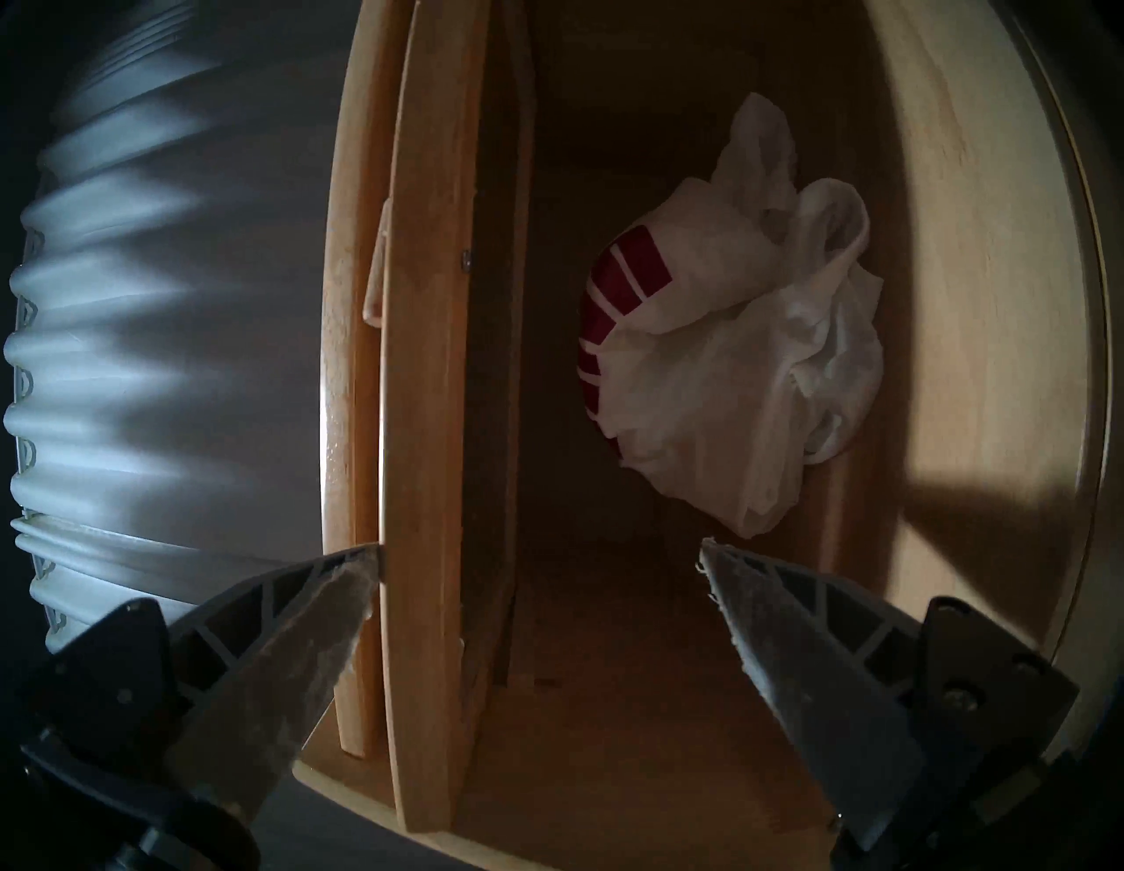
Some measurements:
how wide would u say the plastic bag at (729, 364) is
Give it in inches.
About 6.5 in.
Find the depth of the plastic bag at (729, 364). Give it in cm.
About 19.5 cm.
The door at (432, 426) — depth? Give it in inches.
About 4.4 in.
